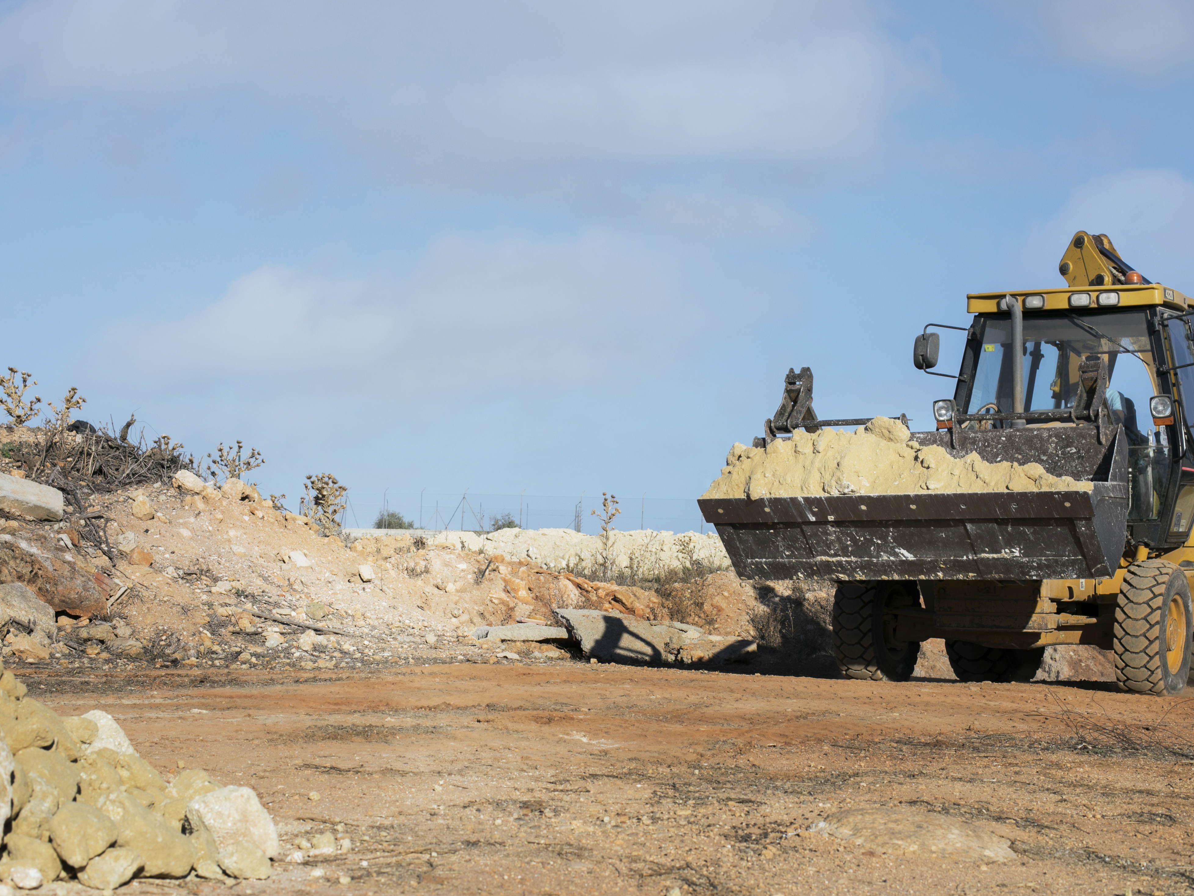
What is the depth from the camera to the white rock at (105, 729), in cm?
494.1
